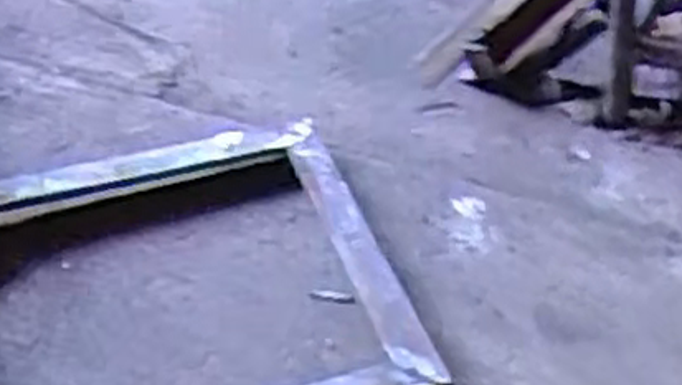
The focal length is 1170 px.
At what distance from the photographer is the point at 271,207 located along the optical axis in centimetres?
116.8

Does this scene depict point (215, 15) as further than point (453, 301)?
Yes

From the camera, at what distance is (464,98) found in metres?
1.348

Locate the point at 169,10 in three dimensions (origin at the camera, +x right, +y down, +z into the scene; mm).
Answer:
(-229, -241, 1575)

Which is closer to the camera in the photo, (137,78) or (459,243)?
(459,243)

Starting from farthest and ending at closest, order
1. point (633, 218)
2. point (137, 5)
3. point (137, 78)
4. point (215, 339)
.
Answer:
point (137, 5)
point (137, 78)
point (633, 218)
point (215, 339)

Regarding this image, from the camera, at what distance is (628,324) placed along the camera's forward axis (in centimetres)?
99.4

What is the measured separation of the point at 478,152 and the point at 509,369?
0.331m

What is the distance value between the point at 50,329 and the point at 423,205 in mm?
371

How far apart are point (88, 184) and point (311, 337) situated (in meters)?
0.329

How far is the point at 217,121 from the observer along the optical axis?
1328 millimetres

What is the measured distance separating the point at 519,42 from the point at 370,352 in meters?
0.453

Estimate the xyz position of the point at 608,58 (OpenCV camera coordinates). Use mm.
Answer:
(298, -149, 1318)

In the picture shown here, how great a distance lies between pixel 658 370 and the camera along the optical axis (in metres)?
0.955

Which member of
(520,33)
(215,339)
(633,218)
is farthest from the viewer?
(520,33)

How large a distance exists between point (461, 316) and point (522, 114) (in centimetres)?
33.4

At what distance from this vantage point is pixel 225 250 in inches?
43.41

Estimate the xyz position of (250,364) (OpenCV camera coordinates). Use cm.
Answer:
(-7.8, 14.7, 99.7)

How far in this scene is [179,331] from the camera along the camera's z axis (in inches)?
41.01

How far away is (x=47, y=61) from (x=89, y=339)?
22.66 inches

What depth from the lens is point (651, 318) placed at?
100.5 cm

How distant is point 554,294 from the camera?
103.4cm

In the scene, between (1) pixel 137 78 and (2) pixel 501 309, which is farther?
(1) pixel 137 78
